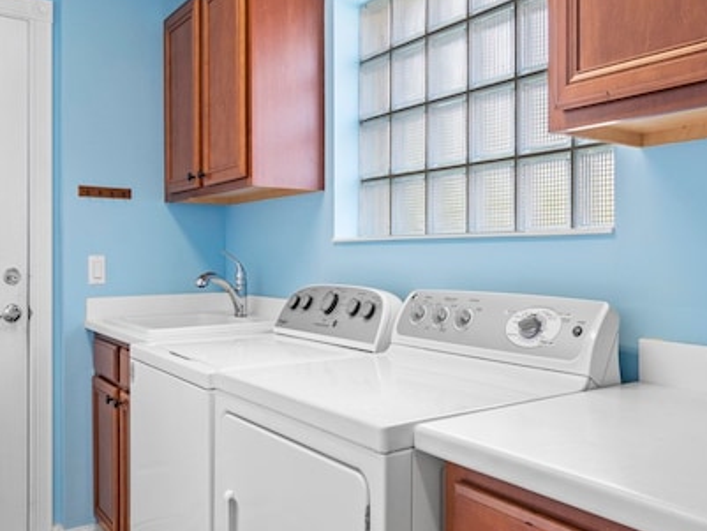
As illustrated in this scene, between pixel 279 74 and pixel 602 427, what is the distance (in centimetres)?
170

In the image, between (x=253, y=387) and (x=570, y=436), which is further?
(x=253, y=387)

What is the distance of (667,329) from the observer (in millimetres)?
1290

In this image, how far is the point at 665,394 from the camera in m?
1.19

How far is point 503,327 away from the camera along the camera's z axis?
1453mm

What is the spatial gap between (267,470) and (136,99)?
2.15 meters

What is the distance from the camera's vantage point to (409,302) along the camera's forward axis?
68.5 inches

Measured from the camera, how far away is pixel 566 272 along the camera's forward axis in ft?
4.92

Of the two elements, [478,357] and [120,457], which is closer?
[478,357]

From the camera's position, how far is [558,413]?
1065 mm

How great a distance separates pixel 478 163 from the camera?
1893mm

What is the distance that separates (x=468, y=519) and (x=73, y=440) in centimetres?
230

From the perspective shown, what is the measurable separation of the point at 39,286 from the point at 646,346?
2.39 meters

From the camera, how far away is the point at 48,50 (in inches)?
111

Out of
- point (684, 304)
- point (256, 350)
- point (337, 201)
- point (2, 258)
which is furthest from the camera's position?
point (2, 258)

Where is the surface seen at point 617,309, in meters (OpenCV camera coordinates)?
(0.57, 0.10, 1.38)

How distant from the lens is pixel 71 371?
282cm

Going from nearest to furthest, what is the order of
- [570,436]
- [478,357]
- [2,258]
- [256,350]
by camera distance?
[570,436] < [478,357] < [256,350] < [2,258]

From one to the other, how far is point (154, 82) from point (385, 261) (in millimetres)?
1555

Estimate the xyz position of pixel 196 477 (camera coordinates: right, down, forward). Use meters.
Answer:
(-0.36, 0.49, 1.56)

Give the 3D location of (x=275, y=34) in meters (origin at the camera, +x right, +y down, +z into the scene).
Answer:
(-0.26, -0.78, 2.27)

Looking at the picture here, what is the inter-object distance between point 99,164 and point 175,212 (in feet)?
1.20

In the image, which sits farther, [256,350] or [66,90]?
[66,90]
